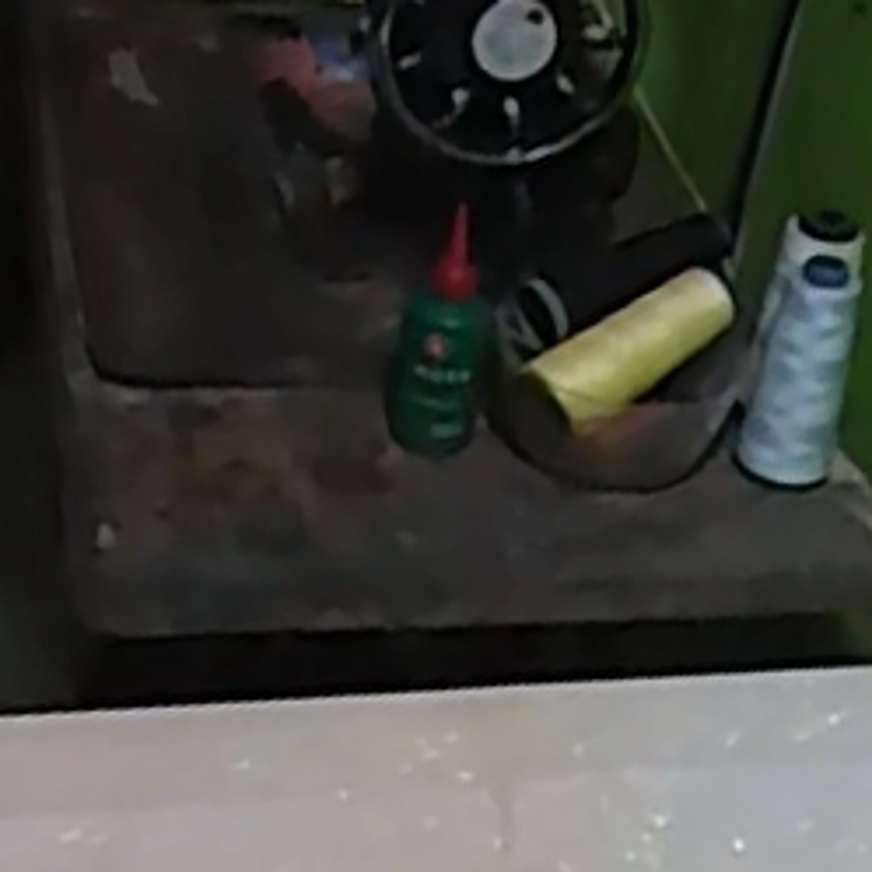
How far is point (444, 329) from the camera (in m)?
0.92
